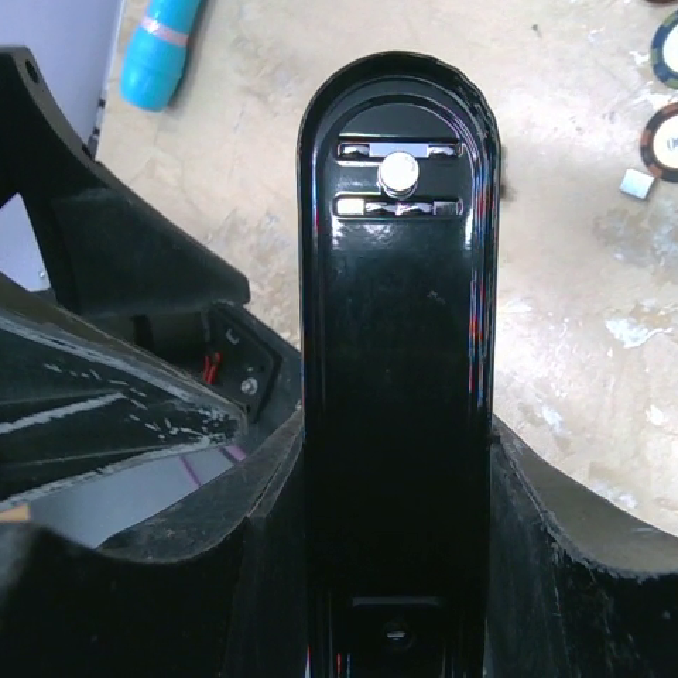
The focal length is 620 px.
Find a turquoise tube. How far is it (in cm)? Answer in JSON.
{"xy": [153, 64], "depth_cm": 49.5}
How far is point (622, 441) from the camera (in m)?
0.344
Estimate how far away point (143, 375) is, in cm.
16.4
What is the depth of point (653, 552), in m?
0.065
